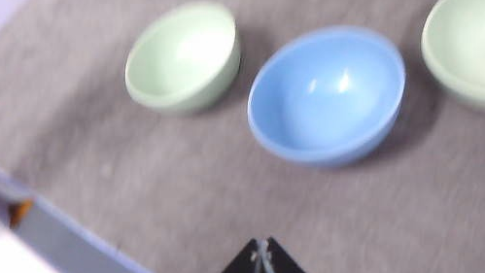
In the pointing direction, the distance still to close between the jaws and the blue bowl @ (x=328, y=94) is 31.5 centimetres.
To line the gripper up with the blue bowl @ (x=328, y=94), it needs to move 6.6 centimetres to the right.
